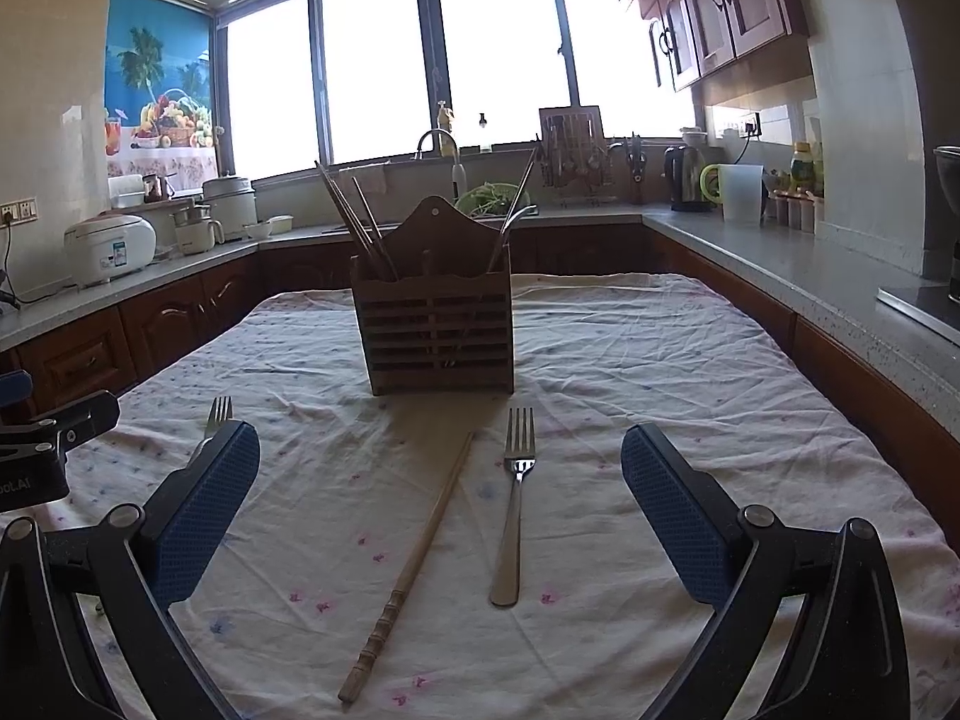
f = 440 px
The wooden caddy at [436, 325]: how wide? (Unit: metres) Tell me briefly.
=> Close to 0.146 m.
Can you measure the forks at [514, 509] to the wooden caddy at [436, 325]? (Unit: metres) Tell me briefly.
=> Around 0.193 m.
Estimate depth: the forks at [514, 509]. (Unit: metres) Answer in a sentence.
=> It's 0.252 m away.
